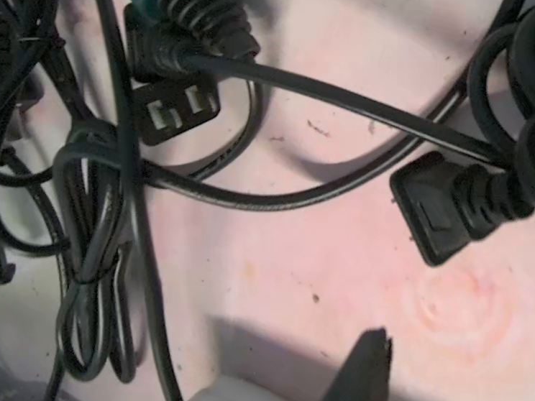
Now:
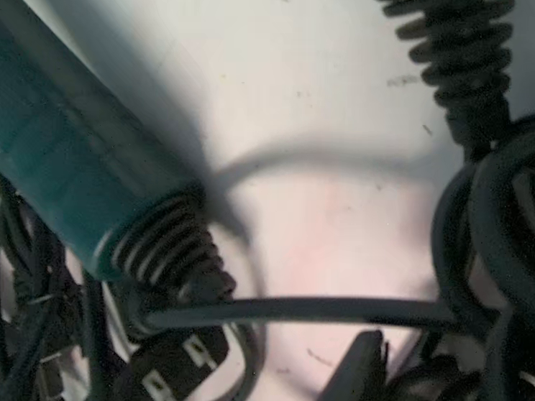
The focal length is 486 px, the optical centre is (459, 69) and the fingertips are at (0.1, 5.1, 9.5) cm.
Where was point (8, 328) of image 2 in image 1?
out of view
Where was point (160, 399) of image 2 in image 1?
[162, 125]
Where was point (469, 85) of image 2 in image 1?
out of view
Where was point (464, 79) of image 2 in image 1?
out of view
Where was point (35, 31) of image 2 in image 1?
out of view
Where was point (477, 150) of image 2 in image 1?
out of view
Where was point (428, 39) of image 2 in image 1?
out of view
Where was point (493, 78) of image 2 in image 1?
out of view
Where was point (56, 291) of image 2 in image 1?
[44, 36]
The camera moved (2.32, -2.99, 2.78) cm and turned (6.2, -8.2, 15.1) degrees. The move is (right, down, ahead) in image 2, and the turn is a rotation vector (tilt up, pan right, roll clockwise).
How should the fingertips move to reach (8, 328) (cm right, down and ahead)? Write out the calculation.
Match in image 1: out of view, so can't triangulate
Depth ≈ 22.1 cm
Right of the camera ≈ -20.6 cm
Down from the camera ≈ 11.0 cm
Offset = (right, down, depth) - fingertips = (-20.6, 11.0, 22.1) - (0.1, 5.1, 9.5) = (-20.7, 5.9, 12.6) cm
Between the fingers? no
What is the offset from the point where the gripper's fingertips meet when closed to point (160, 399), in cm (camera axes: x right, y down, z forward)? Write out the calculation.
Match in image 1: (162, 125)
Lens distortion: small, but non-square pixels can throw off triangulation
Depth ≈ 14.2 cm
Right of the camera ≈ -8.8 cm
Down from the camera ≈ 9.0 cm
Offset = (right, down, depth) - fingertips = (-8.8, 9.0, 14.2) - (0.1, 5.1, 9.5) = (-8.9, 3.9, 4.7) cm
Between the fingers? no
